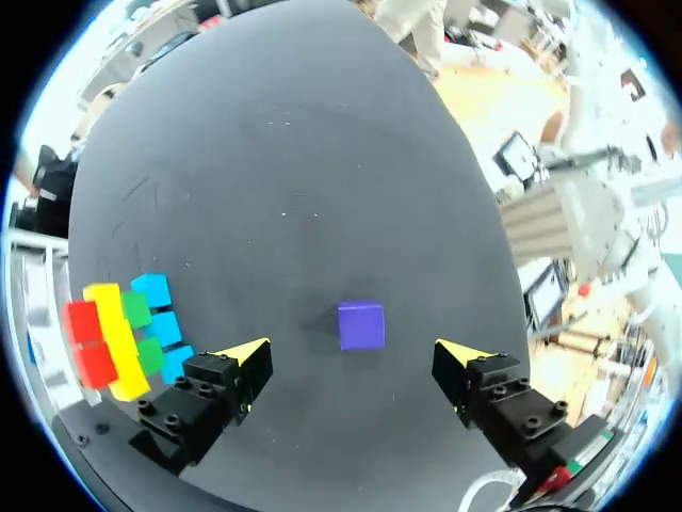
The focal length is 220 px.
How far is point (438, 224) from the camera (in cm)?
18.1
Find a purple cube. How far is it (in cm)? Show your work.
Pixel: (362, 325)
Edge pixels: (338, 325), (385, 325)
Apparent size = 385 - 338 = 47 px
Physical size: about 3.1 cm
Distance from the camera = focal length * physical size / apparent size = 220 * 3.1 / 47 = 14.5 cm
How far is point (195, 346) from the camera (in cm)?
16.4
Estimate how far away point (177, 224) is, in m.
0.170
